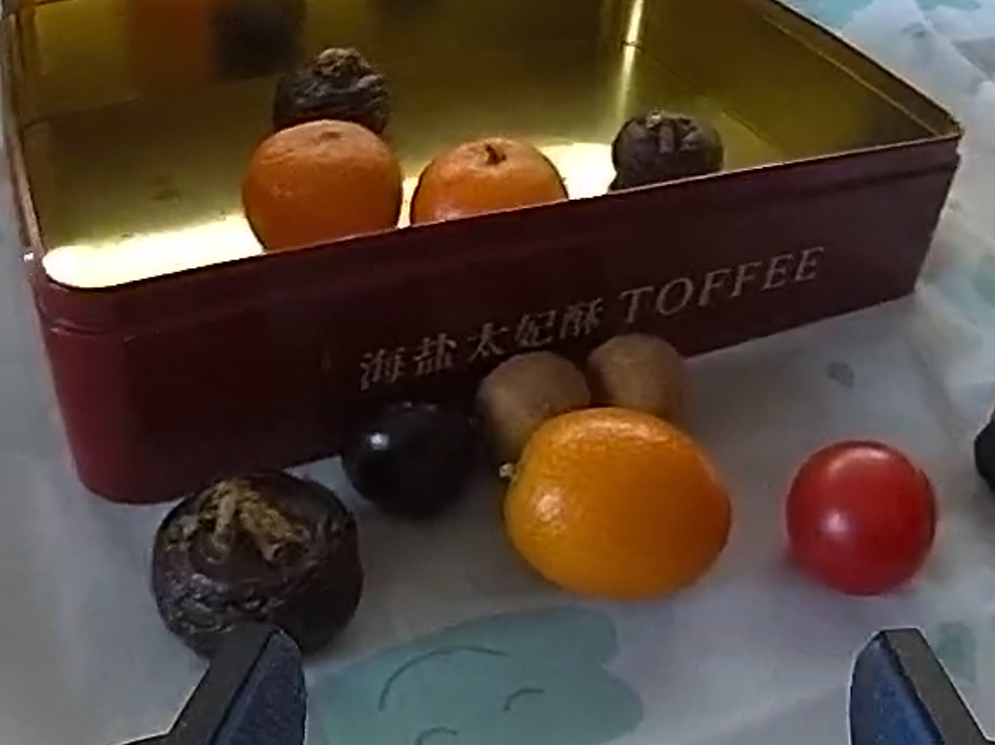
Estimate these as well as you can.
1. If the camera were level and pointing due north, would the red tomato at 859,517 be toward the west or east?
(a) west (b) east
b
2. If a caption for this image read 'the red tomato at 859,517 is on the right, the dark wrinkled fruit at 259,563 is on the left', would the caption contain an error?
(a) no (b) yes
a
3. If the camera panned left, would the dark wrinkled fruit at 259,563's distance from the centre of the view grow?
(a) yes (b) no
b
